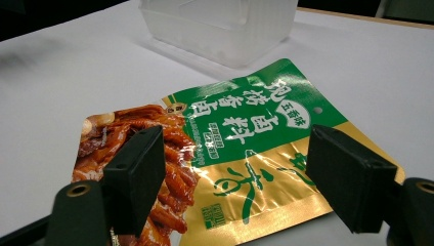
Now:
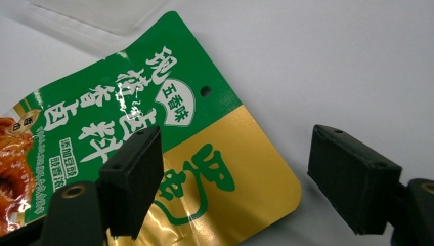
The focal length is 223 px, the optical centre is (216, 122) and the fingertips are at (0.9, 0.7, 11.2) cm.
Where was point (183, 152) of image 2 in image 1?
[306, 143]
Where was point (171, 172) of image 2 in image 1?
[299, 154]
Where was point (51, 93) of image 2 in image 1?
[193, 94]
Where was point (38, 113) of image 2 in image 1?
[185, 104]
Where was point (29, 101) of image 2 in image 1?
[175, 97]
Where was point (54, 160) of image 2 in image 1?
[207, 134]
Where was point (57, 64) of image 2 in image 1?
[184, 78]
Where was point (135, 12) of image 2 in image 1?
[243, 56]
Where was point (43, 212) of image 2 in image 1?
[204, 165]
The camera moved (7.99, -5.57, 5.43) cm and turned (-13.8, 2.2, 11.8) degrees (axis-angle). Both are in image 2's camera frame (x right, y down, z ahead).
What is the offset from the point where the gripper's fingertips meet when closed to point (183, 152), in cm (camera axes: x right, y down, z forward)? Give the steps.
In image 1: (306, 143)
Lens distortion: small
With the camera's turn undone = (306, 143) rotated by (13.8, -2.2, -11.8) degrees = (294, 71)
Disparity in x = 294 - 183 = 111 px
Pixels from centre = 294 - 216 = 78 px
Depth = (focal length × move right - pixels from centre × move ahead) / disparity = (223 × 7.99 - 78 × 5.43) / 111 = (1781.77 - 423.54) / 111 = 1358.23 / 111 = 12.2 cm
Right of the camera = (x - centre x) × depth / focal length = (183 - 216) × 12.2 / 223 = -1.8 cm
Down from the camera = (y - centre y) × depth / focal length = (152 - 122) × 12.2 / 223 = 1.6 cm
Offset = (right, down, depth) - fingertips = (-1.8, 1.6, 12.2) - (0.9, 0.7, 11.2) = (-2.7, 0.9, 1.0) cm
Would the fingertips close on that exact spot? maybe
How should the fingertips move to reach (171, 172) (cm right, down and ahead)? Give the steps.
In image 1: (299, 154)
Lens distortion: small
With the camera's turn undone = (299, 154) rotated by (13.8, -2.2, -11.8) degrees = (289, 84)
Disparity in x = 289 - 171 = 118 px
Pixels from centre = 289 - 216 = 73 px
Depth = (focal length × move right - pixels from centre × move ahead) / disparity = (223 × 7.99 - 73 × 5.43) / 118 = (1781.77 - 396.39) / 118 = 1385.38 / 118 = 11.7 cm
Right of the camera = (x - centre x) × depth / focal length = (171 - 216) × 11.7 / 223 = -2.4 cm
Down from the camera = (y - centre y) × depth / focal length = (172 - 122) × 11.7 / 223 = 2.6 cm
Offset = (right, down, depth) - fingertips = (-2.4, 2.6, 11.7) - (0.9, 0.7, 11.2) = (-3.3, 1.9, 0.5) cm
Would the fingertips close on that exact spot? no
